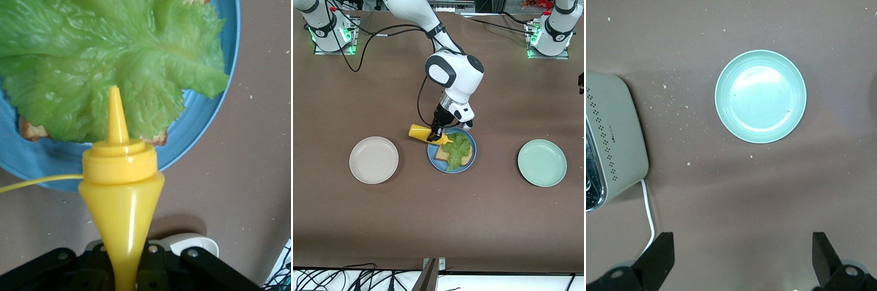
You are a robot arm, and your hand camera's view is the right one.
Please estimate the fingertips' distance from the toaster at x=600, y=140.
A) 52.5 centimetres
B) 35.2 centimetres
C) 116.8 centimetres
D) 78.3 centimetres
B

